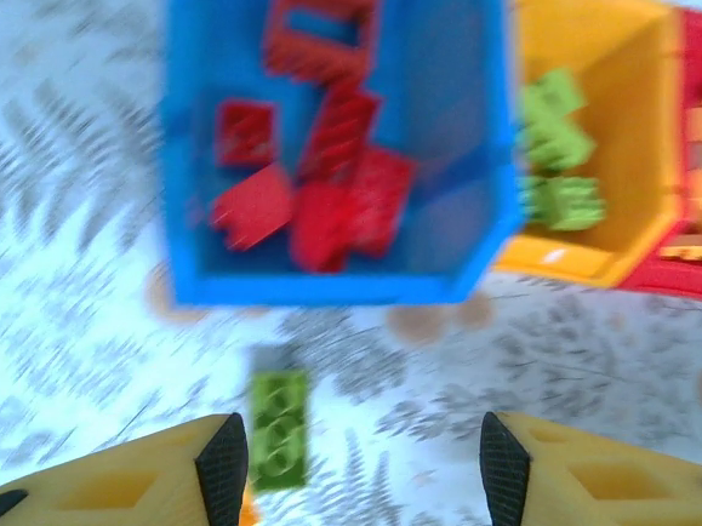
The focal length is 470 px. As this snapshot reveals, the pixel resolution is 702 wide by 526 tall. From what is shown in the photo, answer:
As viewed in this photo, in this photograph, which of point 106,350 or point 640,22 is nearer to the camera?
point 106,350

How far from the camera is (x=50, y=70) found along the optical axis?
10.60 inches

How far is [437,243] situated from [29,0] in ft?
0.89

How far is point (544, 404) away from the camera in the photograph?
1.075 ft

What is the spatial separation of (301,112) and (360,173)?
0.197ft

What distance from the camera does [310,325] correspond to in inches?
11.48

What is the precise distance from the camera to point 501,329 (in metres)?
0.33

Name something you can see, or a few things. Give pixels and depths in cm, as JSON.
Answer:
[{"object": "blue bin", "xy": [460, 116], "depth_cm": 24.4}]

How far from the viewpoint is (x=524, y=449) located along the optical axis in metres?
0.07

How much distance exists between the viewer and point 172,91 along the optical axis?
0.18m

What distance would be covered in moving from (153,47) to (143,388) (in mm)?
202

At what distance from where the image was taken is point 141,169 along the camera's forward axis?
276mm

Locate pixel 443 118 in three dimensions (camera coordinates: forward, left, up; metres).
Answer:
(0.262, -0.051, 0.081)

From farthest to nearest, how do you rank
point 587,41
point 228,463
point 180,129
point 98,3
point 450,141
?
1. point 587,41
2. point 98,3
3. point 450,141
4. point 180,129
5. point 228,463

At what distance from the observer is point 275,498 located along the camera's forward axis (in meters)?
0.28

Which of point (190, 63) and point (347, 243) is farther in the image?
point (347, 243)

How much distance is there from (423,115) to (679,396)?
0.29 metres

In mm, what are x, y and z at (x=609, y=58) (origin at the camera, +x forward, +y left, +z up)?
(325, -181, 143)
